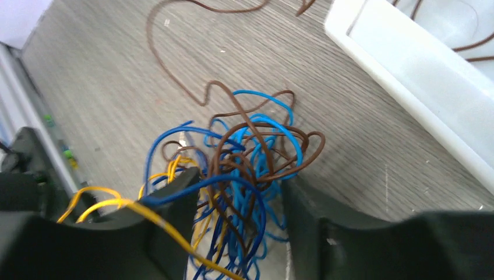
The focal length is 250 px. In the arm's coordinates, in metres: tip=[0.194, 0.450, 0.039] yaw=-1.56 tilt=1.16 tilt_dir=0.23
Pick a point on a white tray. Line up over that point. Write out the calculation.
White tray: at (440, 87)
Going straight down, the gripper lands at: (238, 173)
Offset right in the image ≈ 0.098 m
Offset up in the image ≈ 0.028 m
Image right, in the arm's axes = (cos(yaw), sin(yaw)) = (cos(-1.56), sin(-1.56)) = (0.011, -1.000)
Image up, in the arm's axes = (-sin(yaw), cos(yaw)) = (1.000, 0.011)
Move = offset right × image right + offset up × image up = 0.098 × (0.011, -1.000) + 0.028 × (1.000, 0.011) = (0.029, -0.098) m
Goal = tip + move = (0.194, 0.450) + (0.029, -0.098) = (0.223, 0.352) m
Length of the move = √(0.029² + (-0.098)²) = 0.102 m
Lined up already (within 0.02 m)? 0.102 ≥ 0.02, so no
